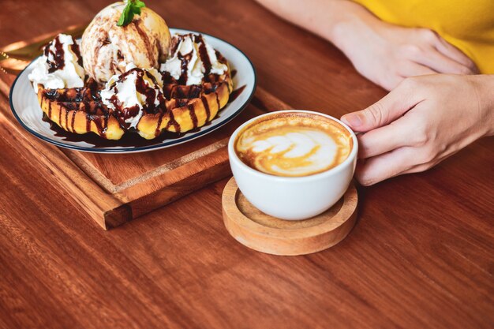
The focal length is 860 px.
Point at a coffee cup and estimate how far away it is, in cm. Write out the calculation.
Location: (293, 162)
Endpoints: (230, 163), (356, 160)
Span in the image = √((356 - 230)² + (163 - 160)²) = 126 px
True span ≈ 9.9 cm
Distance from the camera = focal length · true span / span in the image = 860 · 9.9 / 126 = 67.6 cm
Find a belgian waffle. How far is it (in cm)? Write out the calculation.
Location: (151, 123)
Endpoints: (46, 114), (226, 101)
Span in the image = √((226 - 46)² + (114 - 101)²) = 180 px
True span ≈ 16.2 cm
Distance from the camera = focal length · true span / span in the image = 860 · 16.2 / 180 = 77.4 cm
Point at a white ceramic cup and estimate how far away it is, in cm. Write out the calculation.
Location: (293, 187)
Endpoints: (236, 179), (348, 184)
Span in the image = √((348 - 236)² + (184 - 179)²) = 112 px
True span ≈ 8.5 cm
Distance from the camera = focal length · true span / span in the image = 860 · 8.5 / 112 = 65.3 cm
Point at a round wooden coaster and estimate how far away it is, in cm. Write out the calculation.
Location: (286, 229)
Endpoints: (223, 220), (353, 226)
Span in the image = √((353 - 223)² + (226 - 220)²) = 130 px
True span ≈ 10.2 cm
Distance from the camera = focal length · true span / span in the image = 860 · 10.2 / 130 = 67.5 cm
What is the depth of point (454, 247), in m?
0.682
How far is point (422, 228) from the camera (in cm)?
70.1
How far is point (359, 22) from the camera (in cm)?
95.0
